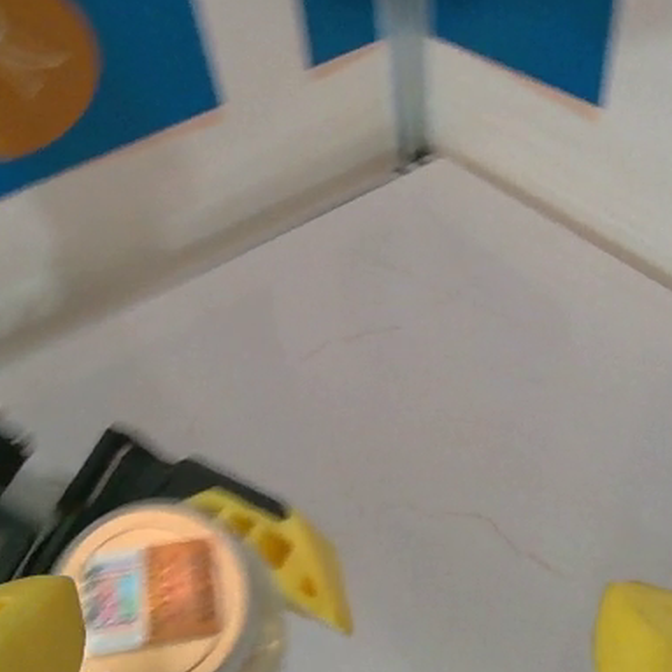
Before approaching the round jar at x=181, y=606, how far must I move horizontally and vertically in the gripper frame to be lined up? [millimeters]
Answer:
Left 30 millimeters, then down 28 millimeters
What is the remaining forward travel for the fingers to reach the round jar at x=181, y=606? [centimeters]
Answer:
2.7 centimeters
